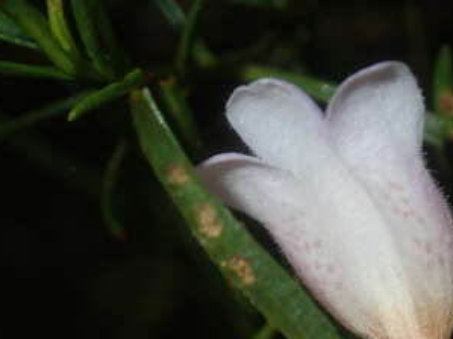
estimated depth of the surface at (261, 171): 8.7 cm
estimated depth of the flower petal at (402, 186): 8.7 cm
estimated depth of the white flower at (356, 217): 8.6 cm
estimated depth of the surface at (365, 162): 8.7 cm
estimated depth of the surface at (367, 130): 8.7 cm
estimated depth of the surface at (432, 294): 8.7 cm
